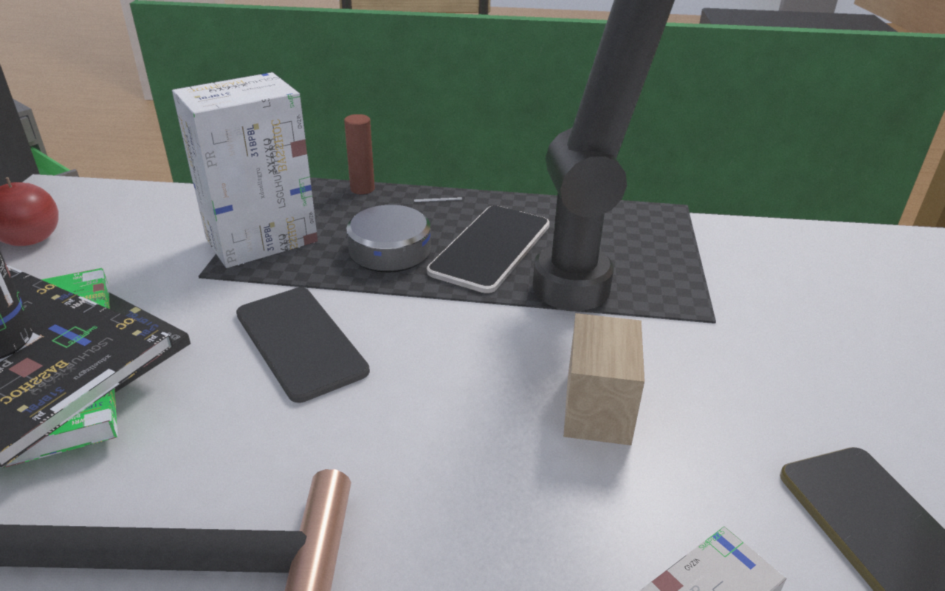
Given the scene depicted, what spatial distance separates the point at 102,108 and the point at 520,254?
10.382 ft

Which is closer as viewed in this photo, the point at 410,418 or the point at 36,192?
the point at 410,418

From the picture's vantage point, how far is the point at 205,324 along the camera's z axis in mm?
657

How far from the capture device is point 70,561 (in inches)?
17.30

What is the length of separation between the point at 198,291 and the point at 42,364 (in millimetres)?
174

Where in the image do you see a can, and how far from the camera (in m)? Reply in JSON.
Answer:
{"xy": [389, 238], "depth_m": 0.713}

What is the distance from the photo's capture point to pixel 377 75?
45.14 inches

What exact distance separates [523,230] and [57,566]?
51.7 centimetres

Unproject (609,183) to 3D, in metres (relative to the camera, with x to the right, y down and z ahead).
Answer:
(0.115, -0.094, 0.607)

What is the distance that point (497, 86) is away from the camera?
113.9cm

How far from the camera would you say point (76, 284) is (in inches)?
25.70

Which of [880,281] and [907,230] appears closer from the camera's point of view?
[880,281]

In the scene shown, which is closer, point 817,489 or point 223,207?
point 817,489

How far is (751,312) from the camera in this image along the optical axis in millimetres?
687

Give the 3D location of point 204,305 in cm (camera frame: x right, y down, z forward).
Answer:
(-25.1, 0.9, 68.1)

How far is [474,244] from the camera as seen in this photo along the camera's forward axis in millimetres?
758

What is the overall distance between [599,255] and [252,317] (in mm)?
327

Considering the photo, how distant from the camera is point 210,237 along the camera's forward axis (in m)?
0.749
